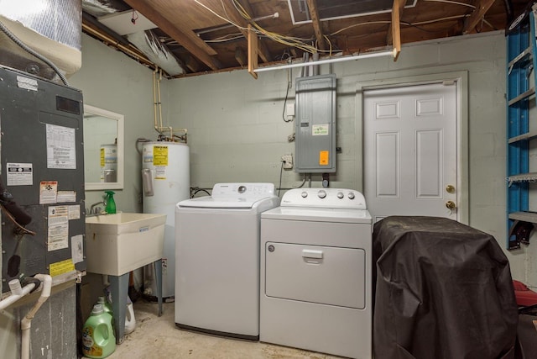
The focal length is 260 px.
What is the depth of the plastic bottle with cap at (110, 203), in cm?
229.9
